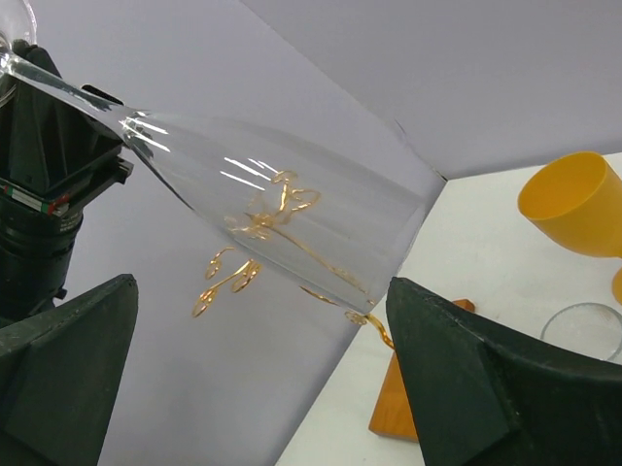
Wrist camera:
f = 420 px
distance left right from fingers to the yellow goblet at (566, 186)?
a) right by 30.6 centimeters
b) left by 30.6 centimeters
a
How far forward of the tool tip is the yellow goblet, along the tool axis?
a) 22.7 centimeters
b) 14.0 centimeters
a
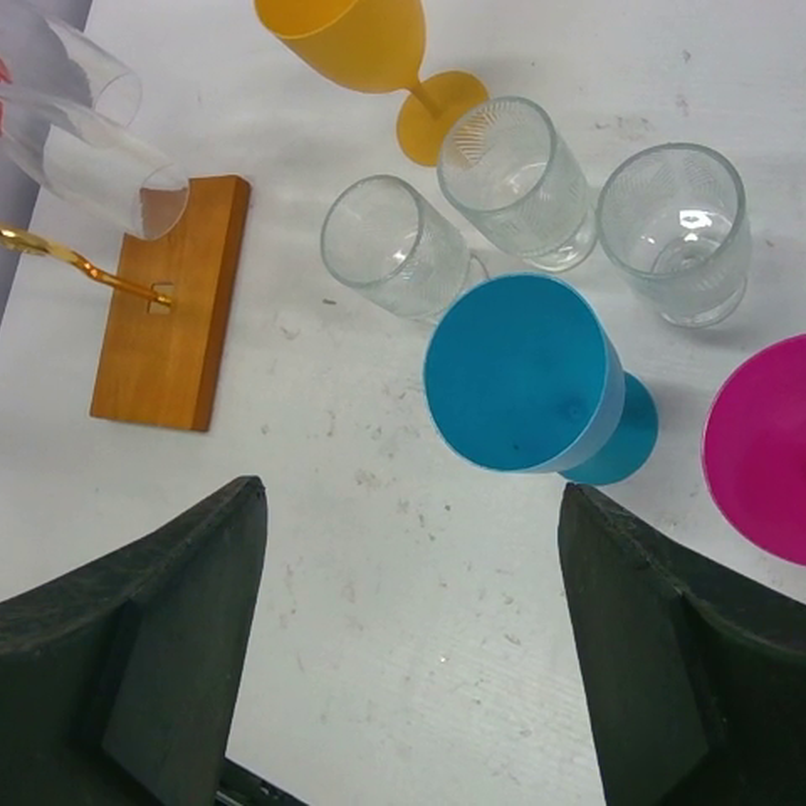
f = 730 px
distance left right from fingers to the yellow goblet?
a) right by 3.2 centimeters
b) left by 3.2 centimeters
b
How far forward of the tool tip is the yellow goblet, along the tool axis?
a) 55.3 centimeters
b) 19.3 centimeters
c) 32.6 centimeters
c
